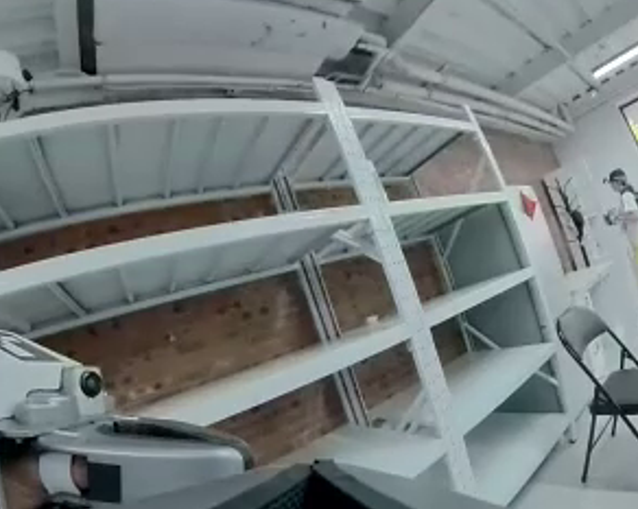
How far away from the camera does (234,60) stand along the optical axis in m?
1.63

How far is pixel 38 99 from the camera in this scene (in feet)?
4.05

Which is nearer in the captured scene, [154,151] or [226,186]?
[154,151]

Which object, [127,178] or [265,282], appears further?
[265,282]

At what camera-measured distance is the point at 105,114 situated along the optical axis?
2.567 ft

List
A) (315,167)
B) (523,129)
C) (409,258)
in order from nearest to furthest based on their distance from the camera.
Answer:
(315,167) < (409,258) < (523,129)

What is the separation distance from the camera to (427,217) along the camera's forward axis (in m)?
1.62

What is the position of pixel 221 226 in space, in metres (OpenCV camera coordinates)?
(-0.250, -0.076, 0.838)

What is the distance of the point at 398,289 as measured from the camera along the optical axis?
41.70 inches

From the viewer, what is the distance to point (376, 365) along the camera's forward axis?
1691 millimetres

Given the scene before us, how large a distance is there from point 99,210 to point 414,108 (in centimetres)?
224.5

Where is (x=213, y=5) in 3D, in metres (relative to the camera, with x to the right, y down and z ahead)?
(-0.453, -1.106, 1.272)

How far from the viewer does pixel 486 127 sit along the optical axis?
3306 millimetres

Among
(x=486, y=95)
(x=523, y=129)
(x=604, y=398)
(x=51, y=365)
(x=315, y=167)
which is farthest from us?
(x=523, y=129)

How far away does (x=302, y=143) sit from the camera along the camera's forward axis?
1378mm

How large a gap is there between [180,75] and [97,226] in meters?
0.86

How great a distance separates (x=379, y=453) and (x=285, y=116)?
1218 mm

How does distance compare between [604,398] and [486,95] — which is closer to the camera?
[604,398]

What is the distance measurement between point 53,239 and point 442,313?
5.119 feet

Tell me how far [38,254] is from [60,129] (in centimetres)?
68.4

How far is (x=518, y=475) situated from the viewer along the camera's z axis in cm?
109.2

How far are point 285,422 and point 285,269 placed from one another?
70.4 cm

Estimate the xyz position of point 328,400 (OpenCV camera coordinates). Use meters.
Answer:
(0.049, 0.699, 1.481)
